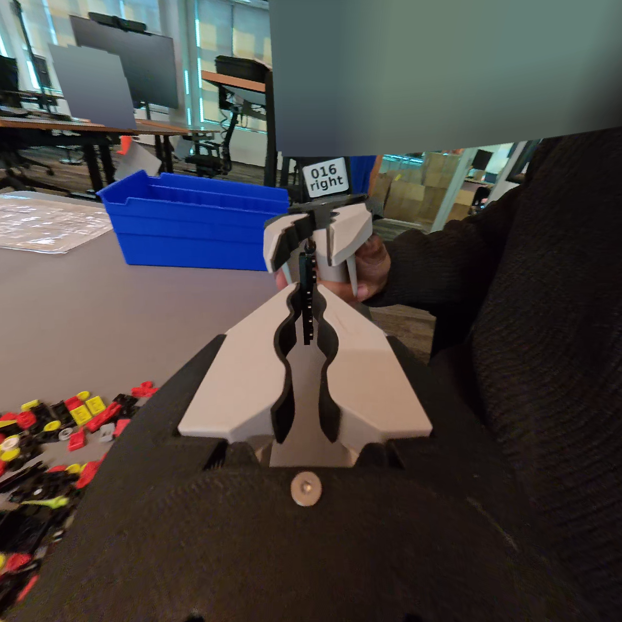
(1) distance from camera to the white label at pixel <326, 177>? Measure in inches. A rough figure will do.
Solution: 10 in
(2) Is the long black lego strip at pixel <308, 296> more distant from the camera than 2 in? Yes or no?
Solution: yes
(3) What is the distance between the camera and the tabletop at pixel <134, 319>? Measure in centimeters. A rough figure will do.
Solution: 30 cm
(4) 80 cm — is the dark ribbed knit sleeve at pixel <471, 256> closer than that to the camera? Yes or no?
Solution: yes
